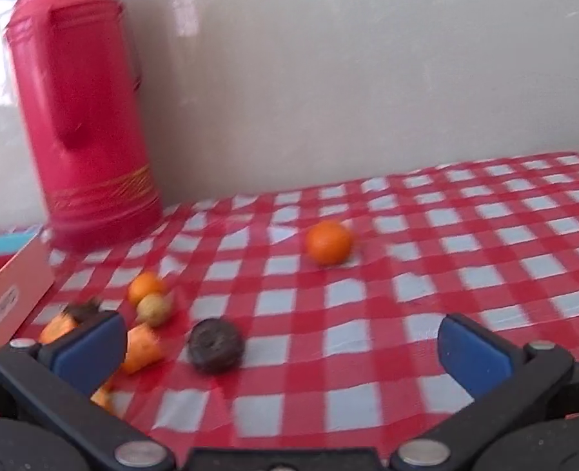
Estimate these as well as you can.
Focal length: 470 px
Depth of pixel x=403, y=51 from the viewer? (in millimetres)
585

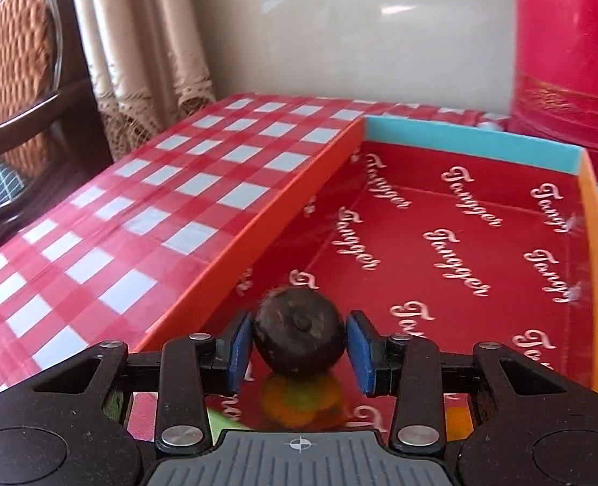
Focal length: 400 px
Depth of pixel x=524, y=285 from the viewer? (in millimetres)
208

